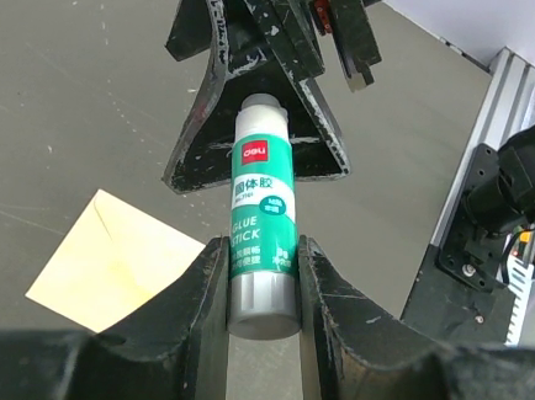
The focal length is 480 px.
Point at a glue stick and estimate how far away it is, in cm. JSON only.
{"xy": [261, 315], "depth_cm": 12.4}
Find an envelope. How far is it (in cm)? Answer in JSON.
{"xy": [120, 255], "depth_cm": 42.5}
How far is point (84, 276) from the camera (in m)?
0.408
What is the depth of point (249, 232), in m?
0.140
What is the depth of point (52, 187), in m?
0.434
